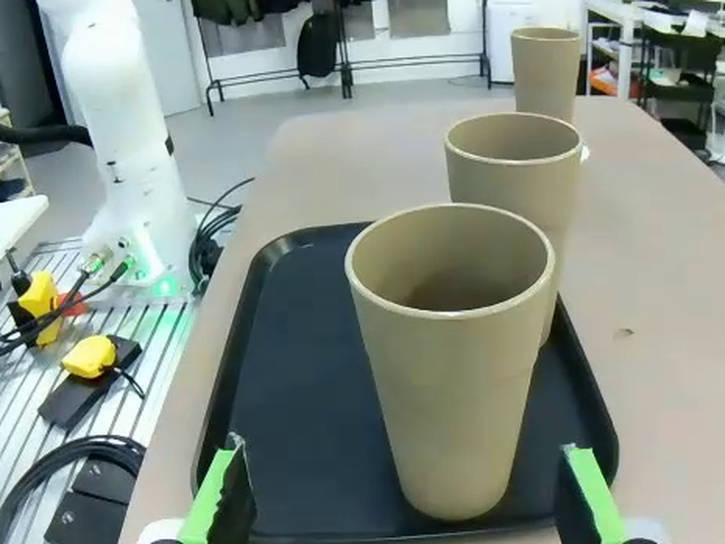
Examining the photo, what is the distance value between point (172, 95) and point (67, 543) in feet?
13.678

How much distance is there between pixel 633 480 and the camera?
298 millimetres

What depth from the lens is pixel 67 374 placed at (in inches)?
26.27

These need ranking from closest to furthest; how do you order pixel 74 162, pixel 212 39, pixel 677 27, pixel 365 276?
pixel 365 276
pixel 677 27
pixel 74 162
pixel 212 39

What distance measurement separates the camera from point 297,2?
3.545m

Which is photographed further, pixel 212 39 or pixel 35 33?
pixel 35 33

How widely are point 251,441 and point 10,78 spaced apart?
5483 millimetres

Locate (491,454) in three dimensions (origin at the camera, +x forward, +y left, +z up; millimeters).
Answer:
(261, -63, -89)

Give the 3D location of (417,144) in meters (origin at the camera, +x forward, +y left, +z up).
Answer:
(0.751, -0.073, 0.173)

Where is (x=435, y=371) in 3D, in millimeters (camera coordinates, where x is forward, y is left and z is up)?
(217, -28, -39)

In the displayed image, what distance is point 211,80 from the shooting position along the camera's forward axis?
4074mm

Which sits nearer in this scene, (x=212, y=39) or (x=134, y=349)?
(x=134, y=349)

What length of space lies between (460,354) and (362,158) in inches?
21.89

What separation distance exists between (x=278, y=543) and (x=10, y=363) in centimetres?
61.4

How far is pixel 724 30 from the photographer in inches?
92.51

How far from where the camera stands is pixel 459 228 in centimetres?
26.8

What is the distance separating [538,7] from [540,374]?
405.7 centimetres

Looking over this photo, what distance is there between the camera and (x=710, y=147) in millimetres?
2593

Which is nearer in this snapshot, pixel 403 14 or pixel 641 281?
pixel 641 281

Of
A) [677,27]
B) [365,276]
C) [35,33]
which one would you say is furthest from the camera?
[35,33]

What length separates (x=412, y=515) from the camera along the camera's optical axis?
30.3 centimetres

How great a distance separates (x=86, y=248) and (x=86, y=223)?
222.6cm

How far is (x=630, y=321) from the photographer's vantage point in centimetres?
41.5
